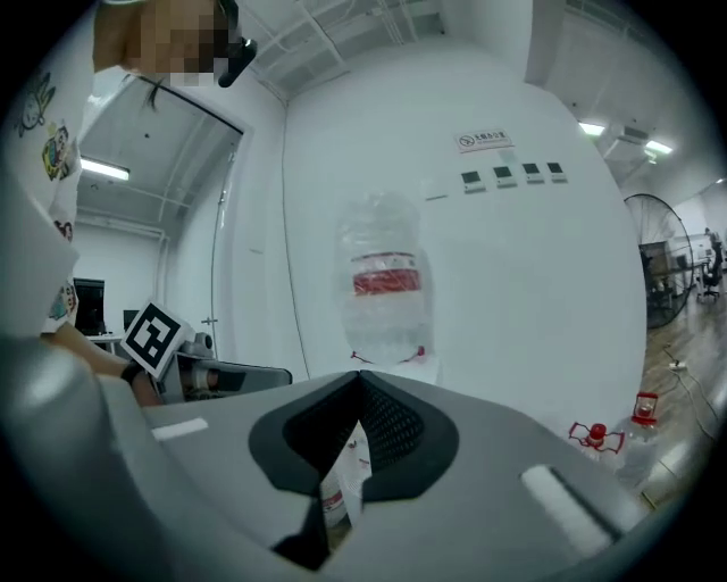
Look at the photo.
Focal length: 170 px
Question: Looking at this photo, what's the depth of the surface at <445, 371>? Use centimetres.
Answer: Roughly 55.6 cm.

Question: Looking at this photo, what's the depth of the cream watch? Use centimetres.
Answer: Cream watch not visible.

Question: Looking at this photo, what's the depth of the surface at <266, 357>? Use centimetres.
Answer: Roughly 88.5 cm.

